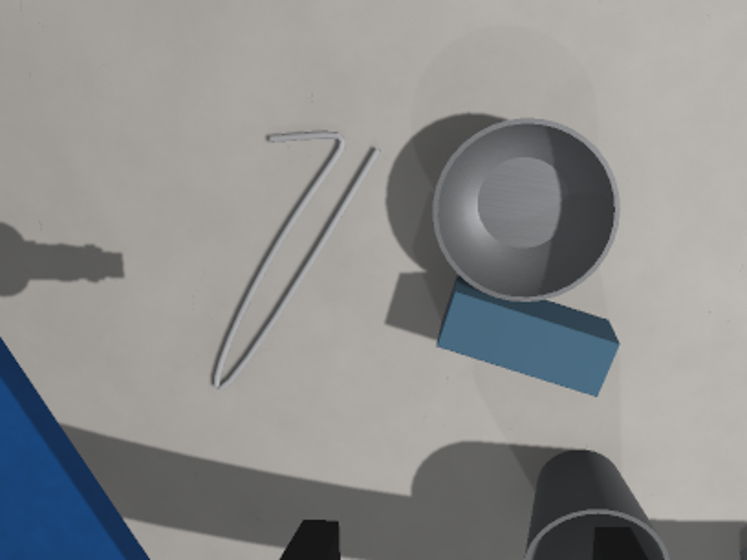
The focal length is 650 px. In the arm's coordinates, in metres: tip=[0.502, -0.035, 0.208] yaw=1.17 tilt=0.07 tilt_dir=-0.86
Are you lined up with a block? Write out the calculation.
Block: at (530, 337)
Where the gripper would land: (483, 264)
Offset right in the picture ≈ 0.029 m
Offset up in the picture ≈ -0.039 m
Picture right, in the arm's axes = (cos(yaw), sin(yaw)) = (cos(1.17), sin(1.17)) = (0.390, 0.921)
Picture up, in the arm's axes = (-sin(yaw), cos(yaw)) = (-0.921, 0.390)
Move = offset right × picture right + offset up × picture up = 0.029 × (0.390, 0.921) + (-0.039) × (-0.921, 0.390) = (0.047, 0.011) m
Target = tip + move = (0.502, -0.035) + (0.047, 0.011) = (0.549, -0.024) m
Length of the move = √(0.047² + 0.011²) = 0.048 m
Lined up (within 0.02 m)? 0.048 ≥ 0.02, so no
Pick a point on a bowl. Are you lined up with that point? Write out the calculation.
Bowl: at (526, 209)
Where the gripper would land: (483, 264)
Offset right in the picture ≈ 0.026 m
Offset up in the picture ≈ 0.033 m
Picture right, in the arm's axes = (cos(yaw), sin(yaw)) = (cos(1.17), sin(1.17)) = (0.390, 0.921)
Picture up, in the arm's axes = (-sin(yaw), cos(yaw)) = (-0.921, 0.390)
Move = offset right × picture right + offset up × picture up = 0.026 × (0.390, 0.921) + 0.033 × (-0.921, 0.390) = (-0.020, 0.037) m
Target = tip + move = (0.502, -0.035) + (-0.020, 0.037) = (0.482, 0.002) m
Length of the move = √((-0.020)² + 0.037²) = 0.042 m
Lined up (within 0.02 m)? 0.042 ≥ 0.02, so no
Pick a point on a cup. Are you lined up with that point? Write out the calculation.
Cup: at (572, 540)
Where the gripper would land: (483, 264)
Offset right in the picture ≈ 0.067 m
Offset up in the picture ≈ -0.201 m
Picture right, in the arm's axes = (cos(yaw), sin(yaw)) = (cos(1.17), sin(1.17)) = (0.390, 0.921)
Picture up, in the arm's axes = (-sin(yaw), cos(yaw)) = (-0.921, 0.390)
Move = offset right × picture right + offset up × picture up = 0.067 × (0.390, 0.921) + (-0.201) × (-0.921, 0.390) = (0.211, -0.017) m
Target = tip + move = (0.502, -0.035) + (0.211, -0.017) = (0.713, -0.052) m
Length of the move = √(0.211² + (-0.017)²) = 0.212 m
Lined up (within 0.02 m)? 0.212 ≥ 0.02, so no
